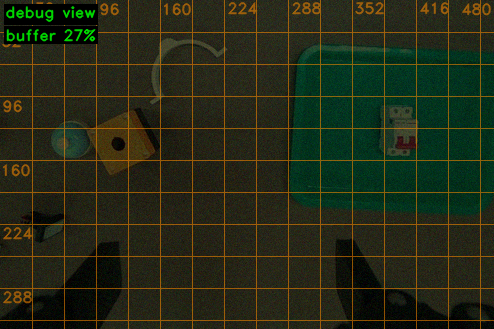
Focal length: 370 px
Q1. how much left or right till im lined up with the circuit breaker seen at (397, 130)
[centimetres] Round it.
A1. right by 23

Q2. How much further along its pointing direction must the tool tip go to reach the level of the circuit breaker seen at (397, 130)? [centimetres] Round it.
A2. 37

